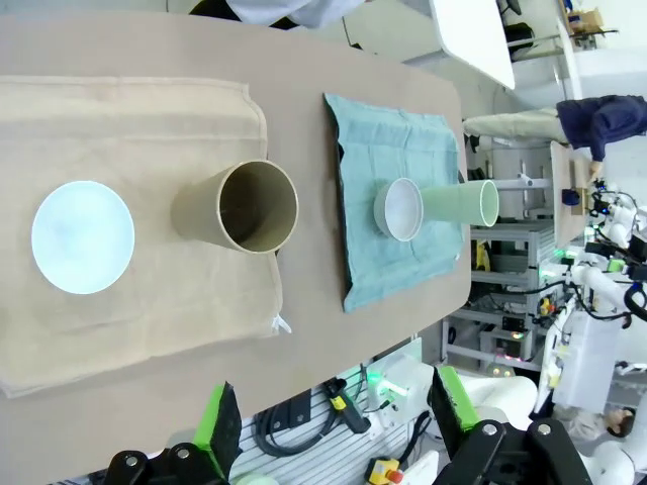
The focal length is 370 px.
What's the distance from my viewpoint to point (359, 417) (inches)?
32.7 in
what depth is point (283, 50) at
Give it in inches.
20.5 in
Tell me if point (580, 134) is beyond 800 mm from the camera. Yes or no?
Yes
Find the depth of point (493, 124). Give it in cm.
241.0 cm
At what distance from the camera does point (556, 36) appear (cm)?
257.7 cm
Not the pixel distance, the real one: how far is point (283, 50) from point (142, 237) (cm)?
36.0 cm
